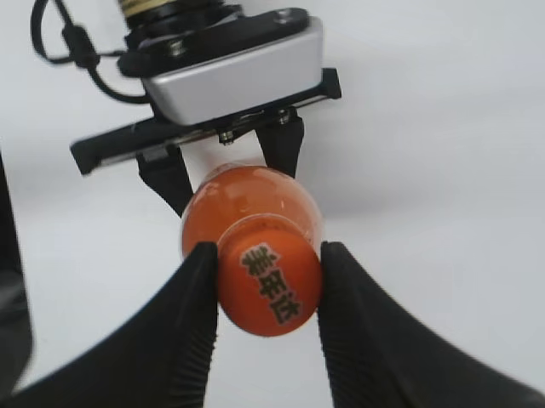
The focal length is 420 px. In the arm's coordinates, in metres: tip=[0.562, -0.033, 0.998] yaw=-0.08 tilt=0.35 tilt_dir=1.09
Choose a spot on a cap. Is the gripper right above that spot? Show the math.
Cap: pixel (270, 288)
Where the gripper would land: (270, 275)
Offset right in the image ≈ -0.002 m
Offset up in the image ≈ 0.001 m
Image right, in the arm's axes = (cos(yaw), sin(yaw)) = (cos(-0.08), sin(-0.08)) = (0.997, -0.080)
Image up, in the arm's axes = (-sin(yaw), cos(yaw)) = (0.080, 0.997)
Move = offset right × image right + offset up × image up = -0.002 × (0.997, -0.080) + 0.001 × (0.080, 0.997) = (-0.002, 0.001) m
Goal = tip + move = (0.562, -0.033) + (-0.002, 0.001) = (0.560, -0.032) m
Length of the move = √((-0.002)² + 0.001²) = 0.002 m
Lined up (within 0.02 m)? 0.002 < 0.02, so yes
